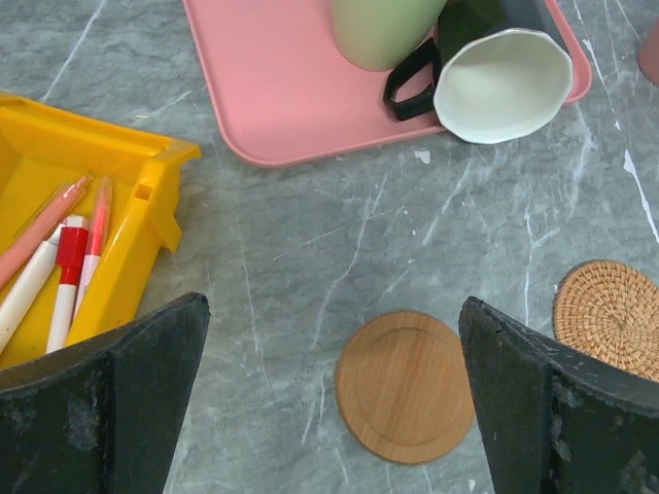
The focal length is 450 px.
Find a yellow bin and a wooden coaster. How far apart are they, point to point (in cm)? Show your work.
Yellow bin: pixel (2, 146), depth ≈ 25.8 cm
Wooden coaster: pixel (403, 391), depth ≈ 27.1 cm
Difference in the image plane ≈ 27.9 cm
Depth difference = 27.1 - 25.8 = 1.3 cm
Straight-line distance = √(difference in the image plane² + depth difference²) = √(27.9² + 1.3²) = 27.9 cm
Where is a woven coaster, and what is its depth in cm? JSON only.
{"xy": [615, 319], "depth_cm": 31.2}
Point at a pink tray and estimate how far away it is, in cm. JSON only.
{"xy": [300, 110], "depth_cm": 32.1}
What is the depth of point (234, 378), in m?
0.263
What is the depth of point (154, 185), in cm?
20.9
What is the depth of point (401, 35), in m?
0.298
